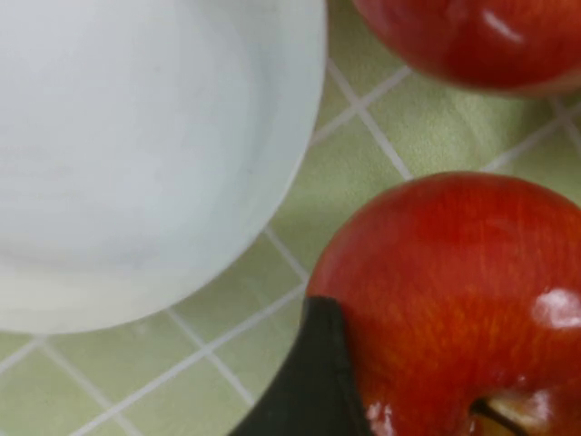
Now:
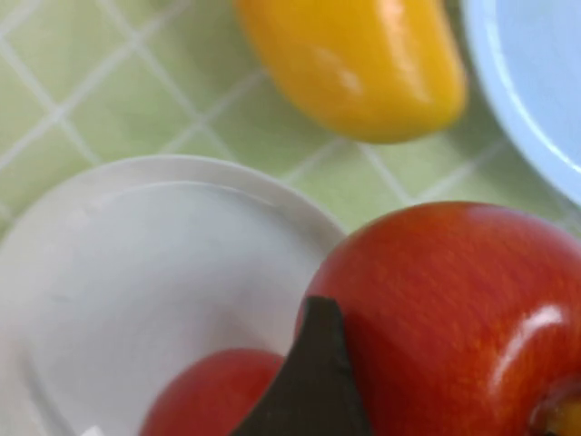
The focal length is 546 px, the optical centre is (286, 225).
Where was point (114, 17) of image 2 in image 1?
out of view
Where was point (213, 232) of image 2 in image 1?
out of view
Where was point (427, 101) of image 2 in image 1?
out of view
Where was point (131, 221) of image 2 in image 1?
out of view
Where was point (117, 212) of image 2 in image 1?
out of view
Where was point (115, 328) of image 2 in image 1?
out of view
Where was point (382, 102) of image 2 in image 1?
out of view
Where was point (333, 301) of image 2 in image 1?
on the gripper
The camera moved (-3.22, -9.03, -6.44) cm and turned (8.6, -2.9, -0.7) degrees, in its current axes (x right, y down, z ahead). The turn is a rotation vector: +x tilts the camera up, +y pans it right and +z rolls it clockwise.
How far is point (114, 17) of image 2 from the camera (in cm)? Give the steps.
Same point in image 1: out of view, so can't triangulate
Depth by eye ≈ 24.0 cm
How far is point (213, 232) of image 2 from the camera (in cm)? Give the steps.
Same point in image 1: out of view, so can't triangulate
Depth by eye ≈ 24.6 cm
